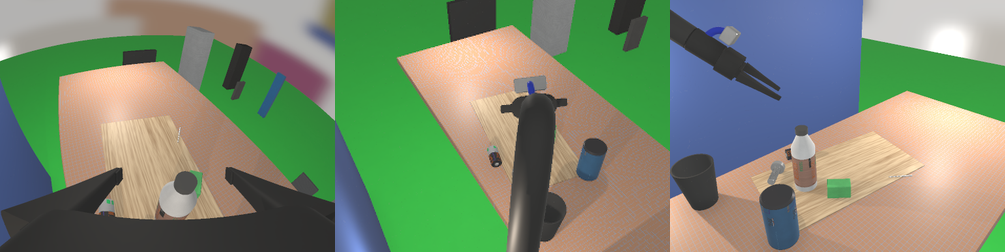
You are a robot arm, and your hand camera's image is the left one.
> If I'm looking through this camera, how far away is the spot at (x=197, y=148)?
That's 49.4 cm.
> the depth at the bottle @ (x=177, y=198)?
Roughly 22.1 cm from the viewpoint.
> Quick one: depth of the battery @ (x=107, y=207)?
Approximately 29.7 cm.
